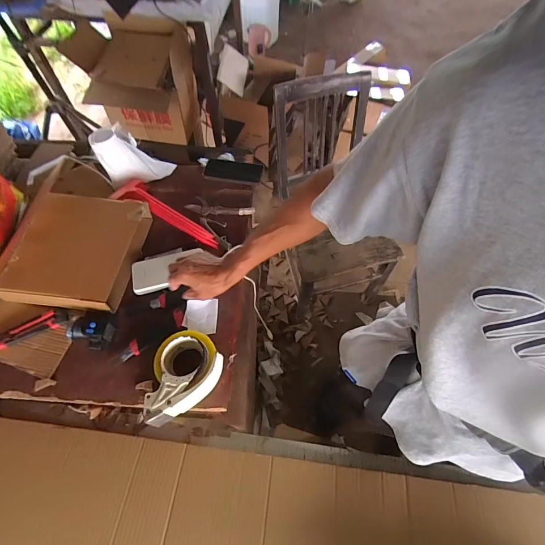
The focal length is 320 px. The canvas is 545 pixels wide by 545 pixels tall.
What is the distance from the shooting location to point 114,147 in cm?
80.5

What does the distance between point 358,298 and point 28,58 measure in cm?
215.3

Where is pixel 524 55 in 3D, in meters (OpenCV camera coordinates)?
(0.137, -0.117, 0.174)

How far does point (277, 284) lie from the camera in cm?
161.6

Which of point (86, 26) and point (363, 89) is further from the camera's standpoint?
point (86, 26)

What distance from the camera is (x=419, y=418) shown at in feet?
1.551

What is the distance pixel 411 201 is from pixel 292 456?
0.541m

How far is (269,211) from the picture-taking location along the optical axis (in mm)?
1820

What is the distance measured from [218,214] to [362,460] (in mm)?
638

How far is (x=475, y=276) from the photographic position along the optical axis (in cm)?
24.5

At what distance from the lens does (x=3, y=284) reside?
0.667m

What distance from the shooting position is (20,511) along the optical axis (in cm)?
55.8

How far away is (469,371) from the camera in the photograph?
318mm

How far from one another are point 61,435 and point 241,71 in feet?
7.452

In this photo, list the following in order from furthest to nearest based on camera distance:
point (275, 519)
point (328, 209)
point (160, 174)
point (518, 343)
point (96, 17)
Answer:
point (96, 17) → point (160, 174) → point (275, 519) → point (328, 209) → point (518, 343)

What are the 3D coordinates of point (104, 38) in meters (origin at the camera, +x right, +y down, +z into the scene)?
(-1.023, -1.427, 1.953)

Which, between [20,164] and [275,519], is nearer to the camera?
[275,519]

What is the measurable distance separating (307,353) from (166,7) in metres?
1.890

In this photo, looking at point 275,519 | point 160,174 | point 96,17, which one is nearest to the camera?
point 275,519

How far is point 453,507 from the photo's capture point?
0.569m

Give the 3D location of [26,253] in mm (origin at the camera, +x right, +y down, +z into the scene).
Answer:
(-542, -42, 707)

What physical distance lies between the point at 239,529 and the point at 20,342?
0.561 m

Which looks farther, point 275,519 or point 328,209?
point 275,519
